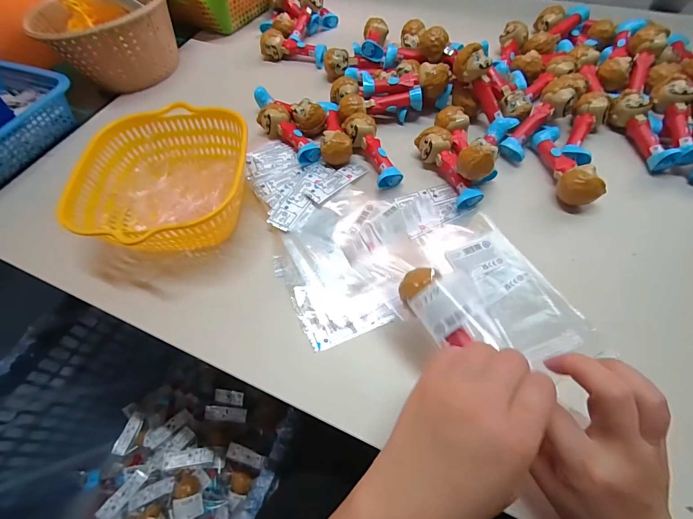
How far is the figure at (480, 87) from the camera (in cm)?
45.7
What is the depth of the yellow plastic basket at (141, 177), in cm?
41.1
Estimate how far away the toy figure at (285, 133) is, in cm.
47.5
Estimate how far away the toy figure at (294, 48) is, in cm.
60.6
